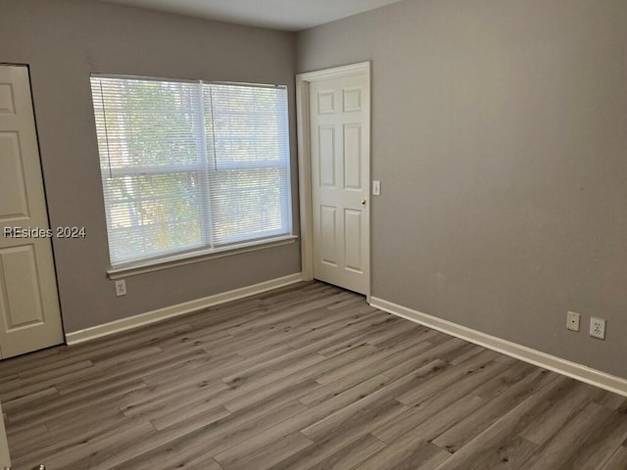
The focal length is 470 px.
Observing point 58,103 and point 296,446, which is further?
point 58,103

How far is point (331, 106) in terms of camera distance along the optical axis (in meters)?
4.29

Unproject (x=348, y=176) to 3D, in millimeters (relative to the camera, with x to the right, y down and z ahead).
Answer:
(317, -532, 4250)

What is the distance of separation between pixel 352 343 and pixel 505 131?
69.9 inches

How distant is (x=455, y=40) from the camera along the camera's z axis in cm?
317

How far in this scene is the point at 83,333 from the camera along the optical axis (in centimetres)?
354

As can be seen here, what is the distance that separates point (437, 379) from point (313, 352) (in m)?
0.86

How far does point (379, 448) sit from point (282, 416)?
564 mm

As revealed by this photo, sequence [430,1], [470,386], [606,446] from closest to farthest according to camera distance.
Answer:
1. [606,446]
2. [470,386]
3. [430,1]

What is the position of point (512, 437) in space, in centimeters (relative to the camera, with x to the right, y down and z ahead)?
(98, 99, 229)

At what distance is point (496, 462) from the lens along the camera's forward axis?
2119 mm

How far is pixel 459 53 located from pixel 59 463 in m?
3.33

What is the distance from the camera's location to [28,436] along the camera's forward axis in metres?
2.41

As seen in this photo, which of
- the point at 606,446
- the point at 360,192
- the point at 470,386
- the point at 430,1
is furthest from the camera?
the point at 360,192

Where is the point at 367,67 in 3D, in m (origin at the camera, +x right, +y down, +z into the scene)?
(0.44, -1.37, 3.79)

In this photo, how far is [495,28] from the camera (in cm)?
294

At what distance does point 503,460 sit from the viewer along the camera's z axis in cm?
213

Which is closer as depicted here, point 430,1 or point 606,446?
point 606,446

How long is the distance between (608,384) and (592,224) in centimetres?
93

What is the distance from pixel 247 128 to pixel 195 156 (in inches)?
23.1

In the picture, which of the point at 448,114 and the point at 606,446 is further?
the point at 448,114

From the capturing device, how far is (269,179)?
450 cm

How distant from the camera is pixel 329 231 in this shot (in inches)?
181
